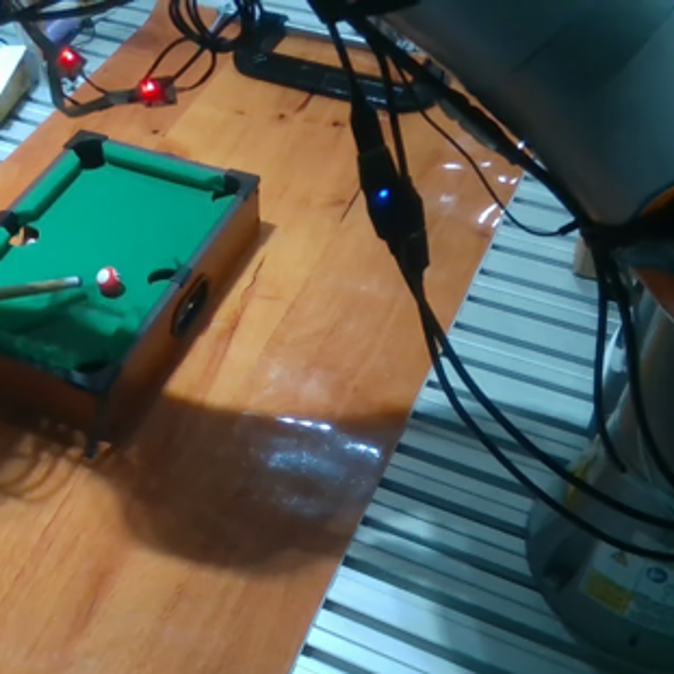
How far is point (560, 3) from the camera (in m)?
0.473
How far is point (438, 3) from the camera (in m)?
0.481
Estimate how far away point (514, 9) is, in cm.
47.8
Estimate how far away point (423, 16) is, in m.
0.493
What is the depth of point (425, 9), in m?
0.487
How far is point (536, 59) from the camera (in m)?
0.493
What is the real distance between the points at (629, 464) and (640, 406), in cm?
4.1
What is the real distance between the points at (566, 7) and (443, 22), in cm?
5.8
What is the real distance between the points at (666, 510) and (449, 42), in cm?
36.0
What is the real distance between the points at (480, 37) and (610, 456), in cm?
33.9
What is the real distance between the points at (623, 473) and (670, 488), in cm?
3.6
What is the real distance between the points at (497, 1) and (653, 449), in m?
0.340
